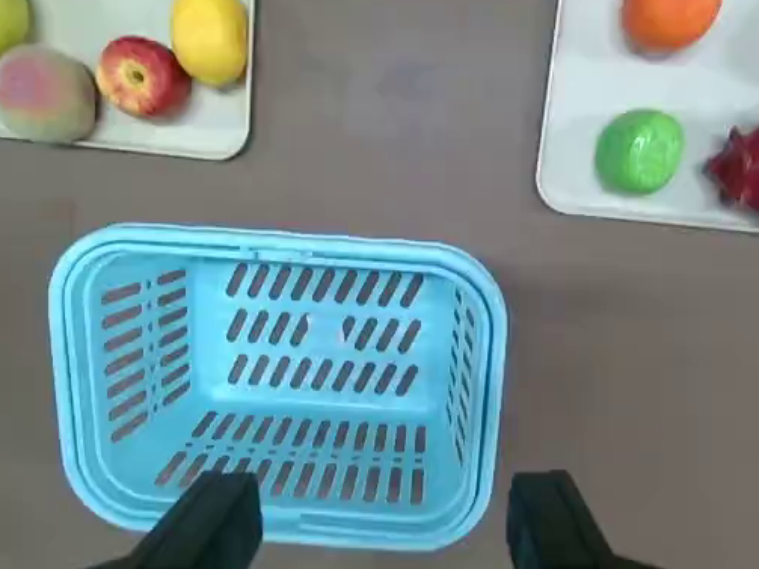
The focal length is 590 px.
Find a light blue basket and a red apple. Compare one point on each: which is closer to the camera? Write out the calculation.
Light blue basket: at (279, 385), depth ≈ 60.3 cm
Red apple: at (144, 76), depth ≈ 48.8 cm
Comparison: 48.8 < 60.3
Closer: red apple
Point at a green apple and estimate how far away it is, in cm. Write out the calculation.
Pixel: (637, 148)
Edge pixels: (595, 152), (681, 152)
Span in the image = 681 - 595 = 86 px
True span ≈ 7.4 cm
Distance = focal length * true span / span in the image = 590 * 7.4 / 86 = 50.8 cm
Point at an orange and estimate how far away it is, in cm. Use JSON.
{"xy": [672, 0], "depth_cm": 45.0}
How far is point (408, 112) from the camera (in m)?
0.539
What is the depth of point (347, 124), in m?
0.543
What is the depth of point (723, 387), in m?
0.589
